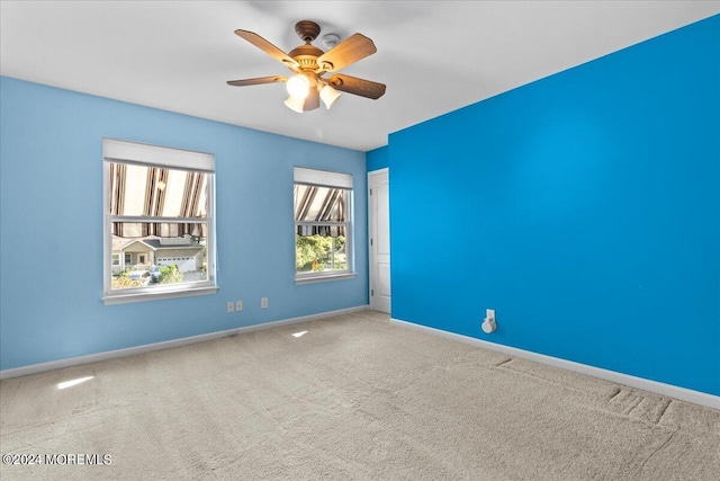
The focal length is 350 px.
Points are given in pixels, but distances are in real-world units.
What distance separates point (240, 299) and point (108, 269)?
1353 millimetres

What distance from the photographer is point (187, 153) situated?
12.7 ft

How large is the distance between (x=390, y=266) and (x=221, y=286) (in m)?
2.12

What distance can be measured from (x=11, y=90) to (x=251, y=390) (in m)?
3.20

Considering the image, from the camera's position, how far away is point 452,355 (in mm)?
3359

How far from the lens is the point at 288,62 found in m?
2.22

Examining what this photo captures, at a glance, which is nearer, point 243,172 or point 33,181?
point 33,181

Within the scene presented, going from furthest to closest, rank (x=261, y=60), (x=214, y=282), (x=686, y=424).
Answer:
(x=214, y=282)
(x=261, y=60)
(x=686, y=424)

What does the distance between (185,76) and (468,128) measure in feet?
9.01

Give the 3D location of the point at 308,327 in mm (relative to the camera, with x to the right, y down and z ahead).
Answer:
(-650, 1100, 4445)

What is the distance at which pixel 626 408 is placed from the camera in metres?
2.28

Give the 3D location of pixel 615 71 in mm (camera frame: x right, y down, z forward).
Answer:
(1955, -1289, 2674)

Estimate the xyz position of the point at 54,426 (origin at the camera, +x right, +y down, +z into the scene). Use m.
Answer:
(-1.88, 1.14, 2.15)

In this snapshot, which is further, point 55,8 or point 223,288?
point 223,288

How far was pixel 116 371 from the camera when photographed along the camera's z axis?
9.99ft

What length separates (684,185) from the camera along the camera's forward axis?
2371 mm

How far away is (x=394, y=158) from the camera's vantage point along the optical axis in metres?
4.59

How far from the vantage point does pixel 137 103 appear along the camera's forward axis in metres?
3.50

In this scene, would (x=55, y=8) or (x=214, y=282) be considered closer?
(x=55, y=8)

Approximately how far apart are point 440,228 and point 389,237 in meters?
0.95

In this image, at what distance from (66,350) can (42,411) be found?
97 centimetres

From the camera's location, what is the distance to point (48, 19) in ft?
7.20

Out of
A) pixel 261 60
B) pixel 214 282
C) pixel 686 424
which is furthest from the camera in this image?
pixel 214 282
